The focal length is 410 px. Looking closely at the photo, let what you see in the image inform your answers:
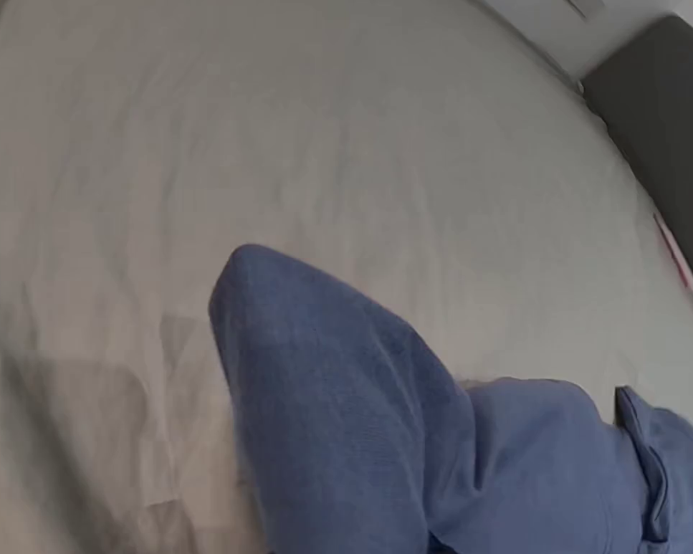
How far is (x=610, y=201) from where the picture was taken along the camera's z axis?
1.608ft

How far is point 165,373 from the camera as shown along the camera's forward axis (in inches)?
4.45

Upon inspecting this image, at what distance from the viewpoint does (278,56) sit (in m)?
0.23

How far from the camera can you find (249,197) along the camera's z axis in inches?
6.39

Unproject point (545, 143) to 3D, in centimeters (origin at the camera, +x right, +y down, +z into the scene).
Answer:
(22.8, -16.5, 43.1)

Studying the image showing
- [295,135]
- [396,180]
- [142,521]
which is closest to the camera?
[142,521]

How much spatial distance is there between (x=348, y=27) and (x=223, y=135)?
211 mm

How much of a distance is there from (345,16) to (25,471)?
15.20 inches

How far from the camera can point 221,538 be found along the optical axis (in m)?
0.09

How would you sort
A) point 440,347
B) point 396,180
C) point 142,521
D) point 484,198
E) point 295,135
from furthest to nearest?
1. point 484,198
2. point 396,180
3. point 295,135
4. point 440,347
5. point 142,521

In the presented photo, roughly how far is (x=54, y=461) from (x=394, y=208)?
0.18m

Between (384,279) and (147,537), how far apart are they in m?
0.13

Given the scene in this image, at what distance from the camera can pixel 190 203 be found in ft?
0.48

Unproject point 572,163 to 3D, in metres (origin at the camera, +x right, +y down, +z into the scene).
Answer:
(0.281, -0.156, 0.459)

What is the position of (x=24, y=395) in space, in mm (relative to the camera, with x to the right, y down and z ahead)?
(-91, 28, 88)

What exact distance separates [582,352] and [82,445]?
10.79 inches

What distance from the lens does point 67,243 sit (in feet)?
0.38

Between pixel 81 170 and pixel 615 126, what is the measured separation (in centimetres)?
143.0

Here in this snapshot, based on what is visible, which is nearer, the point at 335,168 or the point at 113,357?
the point at 113,357

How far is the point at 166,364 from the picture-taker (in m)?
0.11

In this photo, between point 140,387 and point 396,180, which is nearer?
point 140,387

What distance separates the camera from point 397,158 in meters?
0.23
